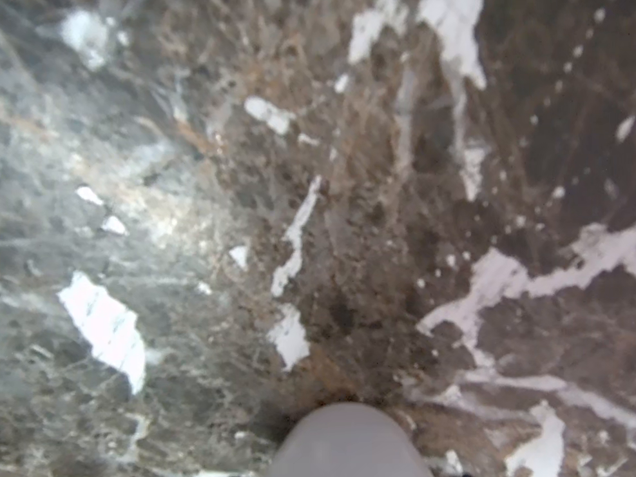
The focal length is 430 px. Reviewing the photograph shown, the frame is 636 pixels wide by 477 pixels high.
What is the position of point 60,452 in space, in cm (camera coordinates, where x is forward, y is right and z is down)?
(10.7, -6.2, 4.8)

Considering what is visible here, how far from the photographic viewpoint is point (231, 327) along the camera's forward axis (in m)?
0.09

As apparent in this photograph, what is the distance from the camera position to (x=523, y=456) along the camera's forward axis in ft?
0.35

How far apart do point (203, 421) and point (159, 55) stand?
0.07 m

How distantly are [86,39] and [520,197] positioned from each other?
81mm

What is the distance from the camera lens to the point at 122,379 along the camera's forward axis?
9.9 cm

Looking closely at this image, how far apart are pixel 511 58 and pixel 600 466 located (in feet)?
0.33

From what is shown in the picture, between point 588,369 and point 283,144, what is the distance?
8.4 cm

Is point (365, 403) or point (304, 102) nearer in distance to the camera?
point (304, 102)

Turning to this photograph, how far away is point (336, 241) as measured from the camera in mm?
86

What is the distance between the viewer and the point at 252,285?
0.296ft

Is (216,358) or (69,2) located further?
(216,358)

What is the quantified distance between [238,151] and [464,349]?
0.06 metres

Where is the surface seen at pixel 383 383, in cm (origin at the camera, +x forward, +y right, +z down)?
(9.9, 1.5, 3.2)

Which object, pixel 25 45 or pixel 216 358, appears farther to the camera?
pixel 216 358

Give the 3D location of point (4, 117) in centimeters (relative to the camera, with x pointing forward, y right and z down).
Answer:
(7.9, -5.4, -1.9)

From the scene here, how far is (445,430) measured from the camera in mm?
103

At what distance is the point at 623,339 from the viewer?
3.67 inches

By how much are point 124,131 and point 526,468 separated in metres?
0.12

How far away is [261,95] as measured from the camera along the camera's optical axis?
0.252 ft

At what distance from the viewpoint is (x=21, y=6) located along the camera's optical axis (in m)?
0.07
